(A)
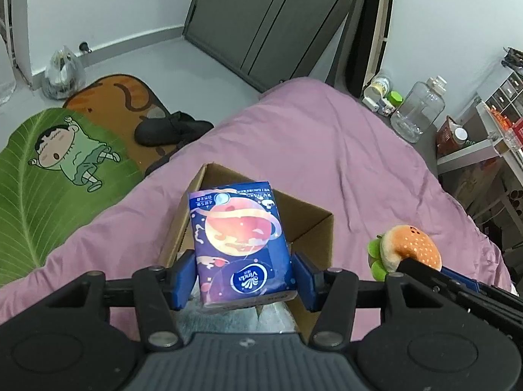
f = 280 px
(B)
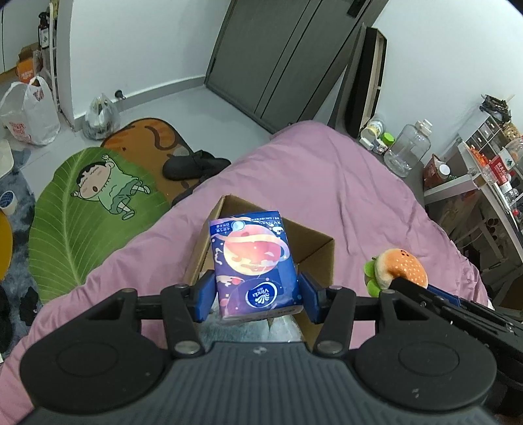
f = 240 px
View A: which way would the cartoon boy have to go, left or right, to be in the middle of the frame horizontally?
Right
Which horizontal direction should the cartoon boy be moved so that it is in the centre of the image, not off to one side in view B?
Right
